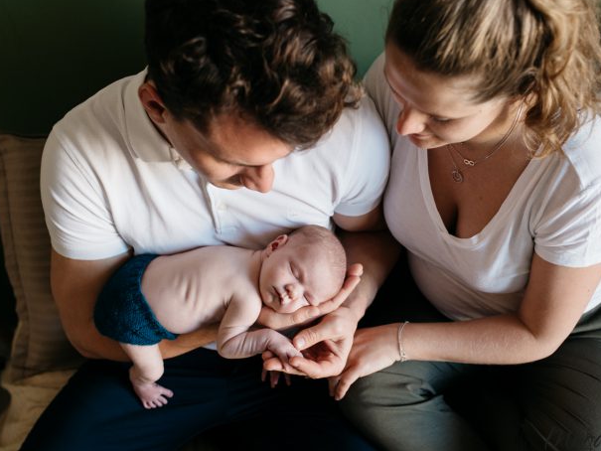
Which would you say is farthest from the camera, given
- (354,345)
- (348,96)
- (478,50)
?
(354,345)

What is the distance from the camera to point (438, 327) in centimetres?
126

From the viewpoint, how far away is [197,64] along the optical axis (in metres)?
0.79

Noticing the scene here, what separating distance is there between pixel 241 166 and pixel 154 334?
1.35 feet

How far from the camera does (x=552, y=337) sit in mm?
1163

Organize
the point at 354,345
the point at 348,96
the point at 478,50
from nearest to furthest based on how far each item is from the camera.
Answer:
the point at 478,50 < the point at 348,96 < the point at 354,345

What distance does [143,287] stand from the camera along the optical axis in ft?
3.74

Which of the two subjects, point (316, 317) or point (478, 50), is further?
point (316, 317)

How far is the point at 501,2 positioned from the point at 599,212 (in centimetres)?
41

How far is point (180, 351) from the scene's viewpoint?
125 cm

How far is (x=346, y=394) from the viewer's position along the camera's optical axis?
4.25 feet

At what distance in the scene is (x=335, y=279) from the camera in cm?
113

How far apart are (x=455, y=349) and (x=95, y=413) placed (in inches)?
30.3

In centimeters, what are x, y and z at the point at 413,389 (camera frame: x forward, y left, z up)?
(130, -25, -36)

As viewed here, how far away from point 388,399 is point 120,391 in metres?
0.58

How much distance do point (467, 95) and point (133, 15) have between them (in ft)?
2.63

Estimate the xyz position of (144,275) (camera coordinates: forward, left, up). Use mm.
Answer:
(1150, 302, -97)

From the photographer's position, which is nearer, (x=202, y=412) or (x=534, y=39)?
(x=534, y=39)

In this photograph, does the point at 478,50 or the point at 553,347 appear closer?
the point at 478,50

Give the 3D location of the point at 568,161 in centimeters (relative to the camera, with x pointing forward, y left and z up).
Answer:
(98, -44, 10)

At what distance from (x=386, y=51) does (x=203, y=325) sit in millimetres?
653

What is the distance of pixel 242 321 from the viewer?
3.74 ft

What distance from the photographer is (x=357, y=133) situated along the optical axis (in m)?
1.14
